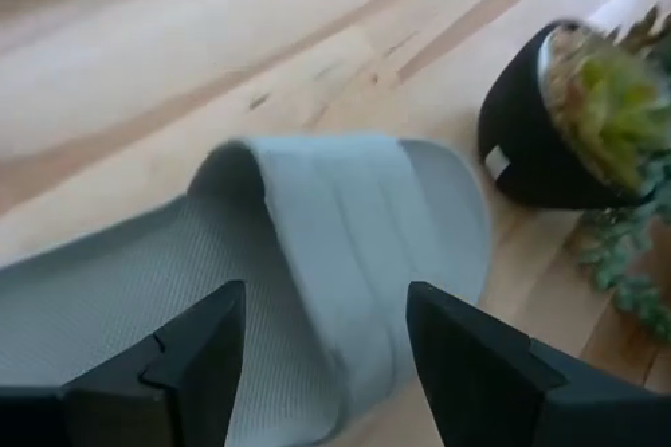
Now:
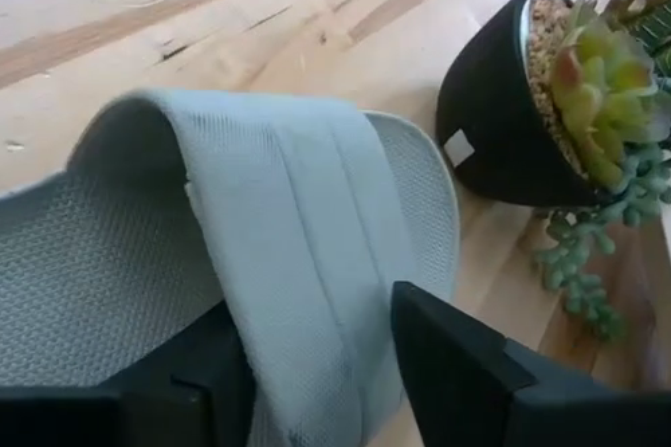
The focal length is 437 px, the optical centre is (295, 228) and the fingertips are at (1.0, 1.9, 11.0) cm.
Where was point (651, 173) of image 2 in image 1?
out of view
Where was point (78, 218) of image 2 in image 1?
[195, 225]
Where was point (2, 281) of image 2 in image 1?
[144, 269]
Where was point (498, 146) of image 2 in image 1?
[528, 159]
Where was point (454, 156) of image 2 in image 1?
[493, 169]
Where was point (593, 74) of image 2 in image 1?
[599, 95]
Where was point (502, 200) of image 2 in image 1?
[543, 207]
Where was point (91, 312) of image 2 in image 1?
[204, 289]
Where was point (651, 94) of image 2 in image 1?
[661, 108]
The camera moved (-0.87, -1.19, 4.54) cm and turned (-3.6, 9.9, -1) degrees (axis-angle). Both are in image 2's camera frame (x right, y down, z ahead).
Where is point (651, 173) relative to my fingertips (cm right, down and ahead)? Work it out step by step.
Same point in image 1: out of view, so can't triangulate
Depth ≈ 18.9 cm
Right of the camera ≈ 15.7 cm
Down from the camera ≈ -2.4 cm
From the fingertips = (right, down, depth) − fingertips = (15.7, -2.4, 18.9) − (1.0, 1.9, 11.0) = (14.7, -4.3, 7.9) cm
Between the fingers? no
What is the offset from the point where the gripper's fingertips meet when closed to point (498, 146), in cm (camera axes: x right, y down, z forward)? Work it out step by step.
Same point in image 1: (528, 159)
Lens distortion: small
Corrected for the turn = (528, 159) rotated by (3.6, -9.9, 1) degrees = (442, 140)
Parallax in x = 442 − 498 = -56 px
Pixels from centre = 442 − 295 = 147 px
Depth = (focal length × move right − pixels from centre × move ahead) / parallax = (437 × (-0.87) − 147 × 4.54) / (-56) = (-380.19 − 667.38) / (-56) = -1047.57 / (-56) = 18.7 cm
Right of the camera = (x − centre x) × depth / focal length = (498 − 295) × 18.7 / 437 = 8.7 cm
Down from the camera = (y − centre y) × depth / focal length = (146 − 228) × 18.7 / 437 = -3.5 cm
From the fingertips = (right, down, depth) − fingertips = (8.7, -3.5, 18.7) − (1.0, 1.9, 11.0) = (7.7, -5.4, 7.7) cm
Between the fingers? no
